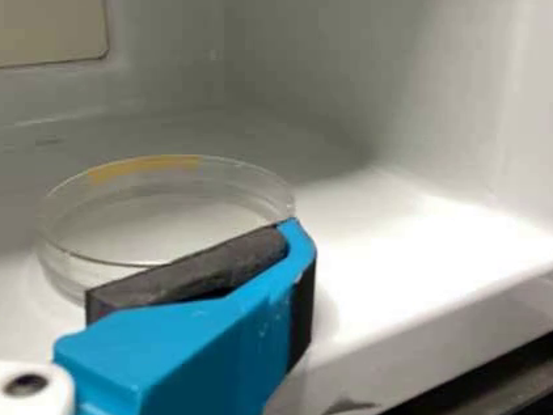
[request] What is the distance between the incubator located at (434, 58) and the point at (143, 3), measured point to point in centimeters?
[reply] I get 20.3 cm.
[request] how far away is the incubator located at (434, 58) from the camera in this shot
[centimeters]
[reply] About 24.8 cm from the camera.
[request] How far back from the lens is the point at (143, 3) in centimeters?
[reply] I'd say 36.6 cm.
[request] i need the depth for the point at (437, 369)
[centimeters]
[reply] Somewhere near 20.6 cm.
